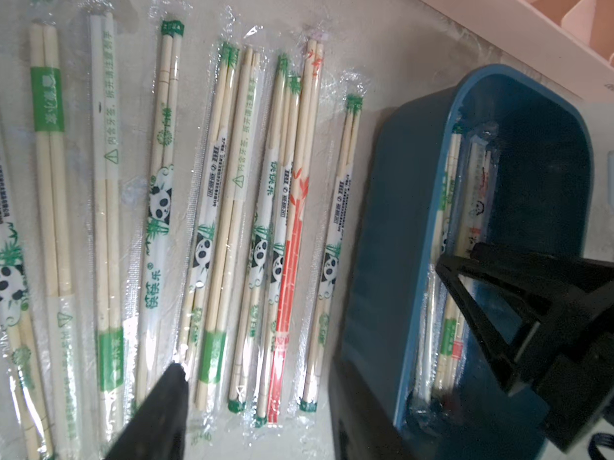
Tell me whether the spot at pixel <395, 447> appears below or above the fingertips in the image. Below.
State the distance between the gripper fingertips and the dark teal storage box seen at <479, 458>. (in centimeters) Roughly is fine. 24 cm.
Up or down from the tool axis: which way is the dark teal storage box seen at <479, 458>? Down.
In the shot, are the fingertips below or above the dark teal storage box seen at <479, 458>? Above.
